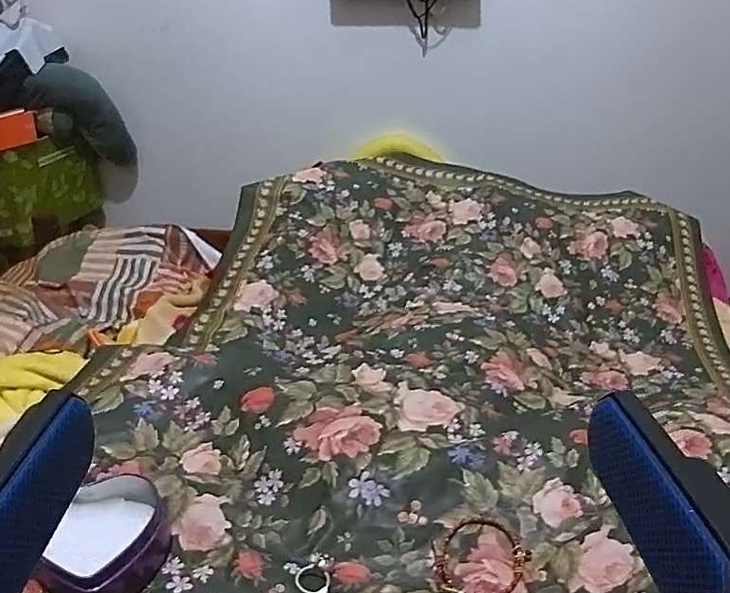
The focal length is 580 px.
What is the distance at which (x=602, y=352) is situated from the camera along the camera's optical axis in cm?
70.9

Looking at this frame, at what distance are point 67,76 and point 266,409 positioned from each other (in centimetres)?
149.7

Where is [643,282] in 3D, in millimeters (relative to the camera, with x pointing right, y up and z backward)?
(418, 12, -807)

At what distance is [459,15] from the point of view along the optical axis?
1437 mm

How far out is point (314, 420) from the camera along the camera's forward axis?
43.7 cm

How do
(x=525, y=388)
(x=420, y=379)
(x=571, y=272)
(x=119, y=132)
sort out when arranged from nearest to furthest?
(x=420, y=379)
(x=525, y=388)
(x=571, y=272)
(x=119, y=132)

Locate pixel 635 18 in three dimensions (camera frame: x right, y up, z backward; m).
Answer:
(0.753, 0.736, -1.341)

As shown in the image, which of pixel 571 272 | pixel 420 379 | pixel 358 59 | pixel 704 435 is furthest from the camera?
pixel 358 59

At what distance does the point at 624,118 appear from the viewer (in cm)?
148.2

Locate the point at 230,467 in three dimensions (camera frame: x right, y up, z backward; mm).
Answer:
(-99, -131, -419)

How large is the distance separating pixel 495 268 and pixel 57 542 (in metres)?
0.65

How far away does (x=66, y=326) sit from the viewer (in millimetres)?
938

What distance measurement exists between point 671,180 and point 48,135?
6.124 ft

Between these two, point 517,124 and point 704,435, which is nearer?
point 704,435

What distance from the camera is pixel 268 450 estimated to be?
0.42 meters

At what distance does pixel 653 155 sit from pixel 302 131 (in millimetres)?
1047

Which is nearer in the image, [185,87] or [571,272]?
[571,272]

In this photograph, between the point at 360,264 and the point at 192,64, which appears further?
the point at 192,64

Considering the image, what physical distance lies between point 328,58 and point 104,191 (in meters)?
0.94

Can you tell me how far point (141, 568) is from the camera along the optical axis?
1.003 ft

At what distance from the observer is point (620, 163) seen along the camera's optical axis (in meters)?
1.54

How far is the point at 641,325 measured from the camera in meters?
0.76

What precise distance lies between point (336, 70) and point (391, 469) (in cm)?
141.0
